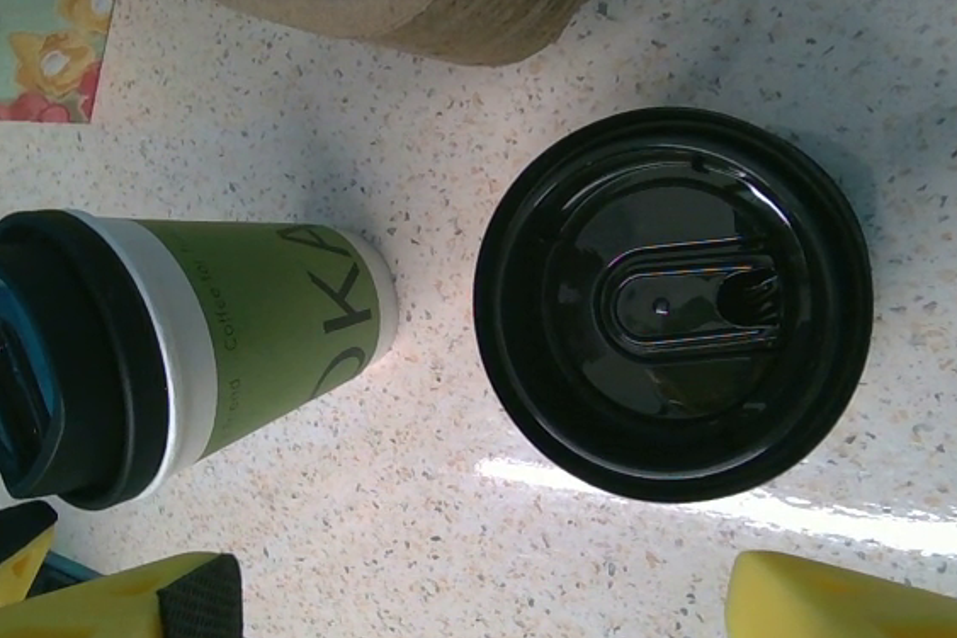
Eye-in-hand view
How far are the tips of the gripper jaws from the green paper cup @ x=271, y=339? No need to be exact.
Approx. 14 centimeters.
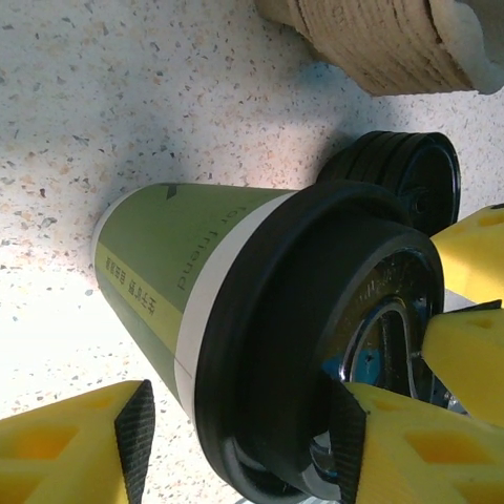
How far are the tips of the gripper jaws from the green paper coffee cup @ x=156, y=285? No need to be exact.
Approx. 4 centimeters.
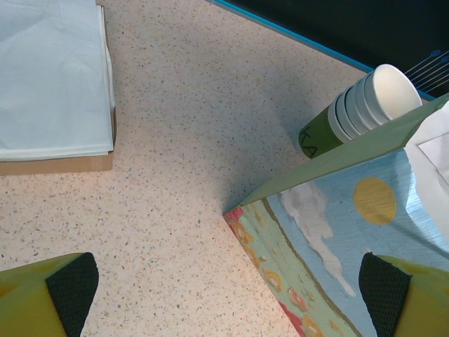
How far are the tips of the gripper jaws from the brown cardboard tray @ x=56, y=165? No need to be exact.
Approx. 28 centimeters.
